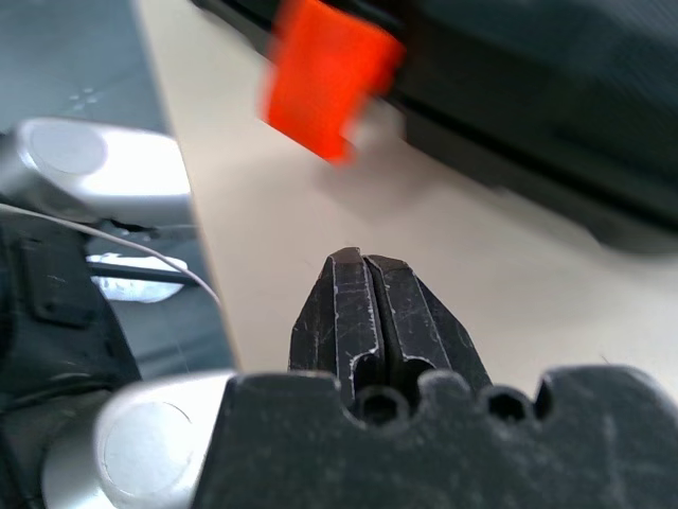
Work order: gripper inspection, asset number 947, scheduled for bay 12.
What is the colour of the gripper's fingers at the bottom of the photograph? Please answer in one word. Black
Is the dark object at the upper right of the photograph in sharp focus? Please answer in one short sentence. No, the dark object at the upper right is blurred.
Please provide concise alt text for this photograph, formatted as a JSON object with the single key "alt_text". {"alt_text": "View from a robot's wrist camera of a closed gripper above a pale surface, with a dark object nearby and other robotic parts at the left."}
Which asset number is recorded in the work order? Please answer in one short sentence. The work order records asset number 947.
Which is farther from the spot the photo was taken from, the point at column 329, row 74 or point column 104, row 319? Point column 104, row 319.
